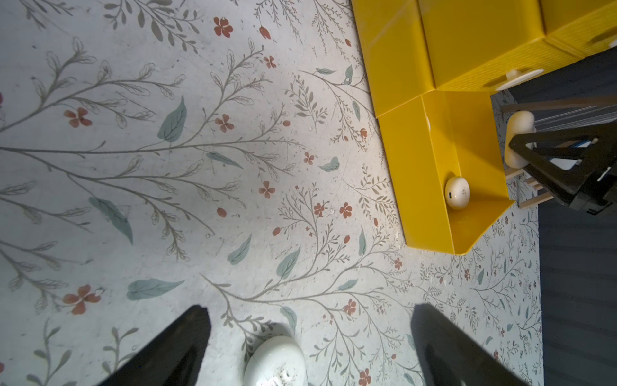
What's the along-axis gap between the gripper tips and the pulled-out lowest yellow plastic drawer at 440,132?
28.7 cm
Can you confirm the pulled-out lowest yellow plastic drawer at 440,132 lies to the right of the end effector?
yes
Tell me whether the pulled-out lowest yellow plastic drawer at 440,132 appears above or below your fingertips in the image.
above
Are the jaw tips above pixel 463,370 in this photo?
yes
